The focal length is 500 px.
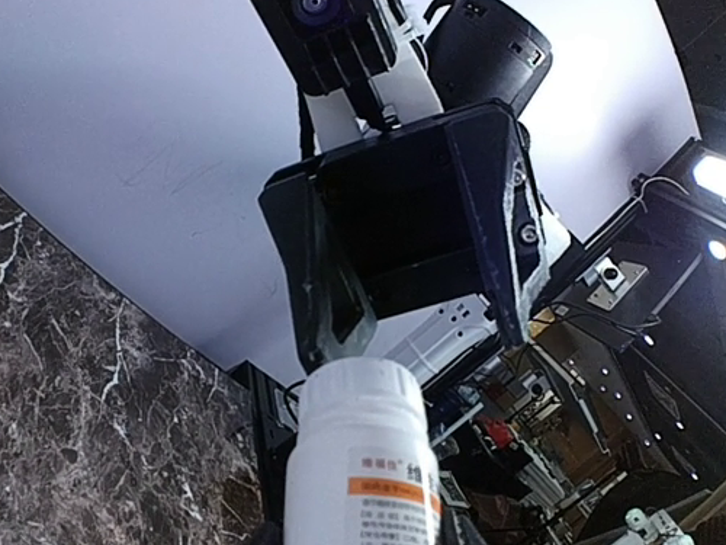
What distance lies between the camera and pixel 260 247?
28.20 inches

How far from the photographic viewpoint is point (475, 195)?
13.7 centimetres

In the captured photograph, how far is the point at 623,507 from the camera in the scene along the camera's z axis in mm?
2306

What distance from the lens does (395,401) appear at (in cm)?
10.3

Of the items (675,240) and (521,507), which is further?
(521,507)

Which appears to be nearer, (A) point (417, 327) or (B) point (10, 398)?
(B) point (10, 398)

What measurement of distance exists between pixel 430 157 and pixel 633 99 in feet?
2.551

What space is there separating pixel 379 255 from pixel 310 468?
11.5cm

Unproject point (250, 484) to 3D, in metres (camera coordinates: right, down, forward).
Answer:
(-0.132, 0.251, 0.544)

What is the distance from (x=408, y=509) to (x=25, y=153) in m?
0.691

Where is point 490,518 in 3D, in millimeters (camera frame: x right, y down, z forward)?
(930, 1776, 3243)

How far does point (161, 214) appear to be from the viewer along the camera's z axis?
651 mm

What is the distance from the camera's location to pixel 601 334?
0.780 metres

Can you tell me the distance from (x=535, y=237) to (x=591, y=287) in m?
0.831

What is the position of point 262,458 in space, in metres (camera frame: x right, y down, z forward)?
(-0.129, 0.239, 0.603)

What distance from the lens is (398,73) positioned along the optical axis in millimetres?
177

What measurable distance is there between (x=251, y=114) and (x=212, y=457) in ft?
1.419

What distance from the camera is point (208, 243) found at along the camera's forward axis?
69.0 cm

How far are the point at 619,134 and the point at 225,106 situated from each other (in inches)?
25.63

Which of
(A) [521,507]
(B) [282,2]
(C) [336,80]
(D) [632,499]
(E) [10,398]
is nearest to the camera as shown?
(B) [282,2]

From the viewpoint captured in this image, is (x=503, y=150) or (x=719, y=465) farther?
(x=719, y=465)

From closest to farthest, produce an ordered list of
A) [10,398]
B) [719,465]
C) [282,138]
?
[10,398] → [282,138] → [719,465]

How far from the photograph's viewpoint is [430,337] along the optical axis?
0.557 meters
